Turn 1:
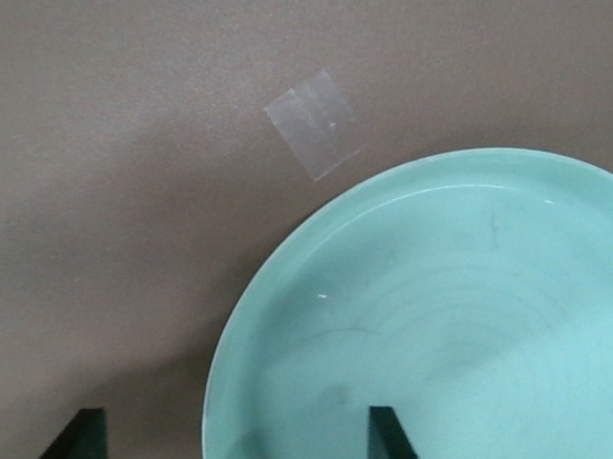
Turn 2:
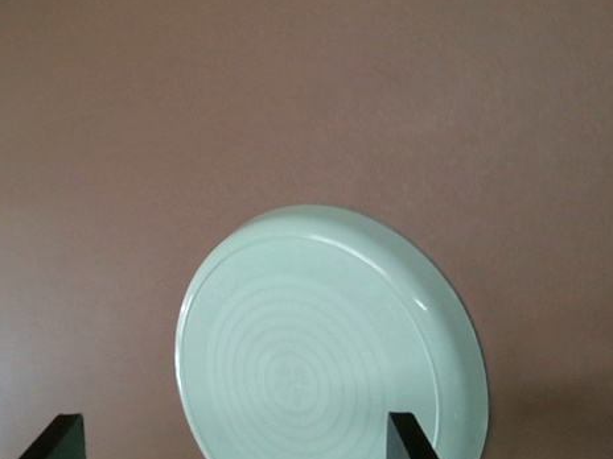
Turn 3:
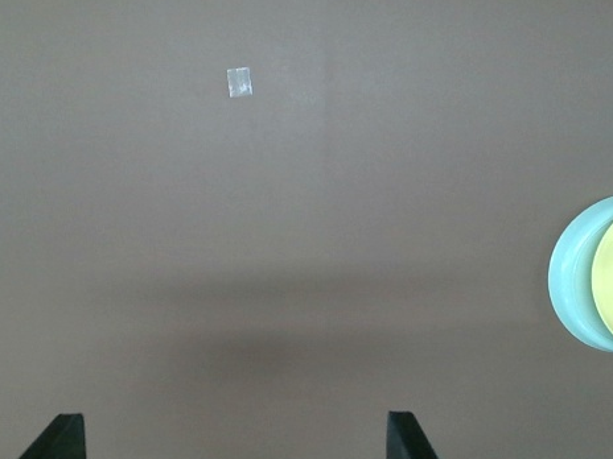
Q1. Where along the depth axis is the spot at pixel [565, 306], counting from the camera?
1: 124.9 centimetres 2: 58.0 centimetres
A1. 2

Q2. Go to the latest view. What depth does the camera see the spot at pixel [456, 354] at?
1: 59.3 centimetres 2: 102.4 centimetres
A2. 1

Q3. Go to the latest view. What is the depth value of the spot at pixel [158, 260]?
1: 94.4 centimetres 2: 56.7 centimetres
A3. 2

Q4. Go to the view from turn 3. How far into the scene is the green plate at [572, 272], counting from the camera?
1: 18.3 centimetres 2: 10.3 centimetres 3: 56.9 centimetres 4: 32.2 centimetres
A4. 3

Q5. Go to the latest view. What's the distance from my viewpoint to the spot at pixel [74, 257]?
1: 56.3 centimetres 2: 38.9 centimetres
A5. 1

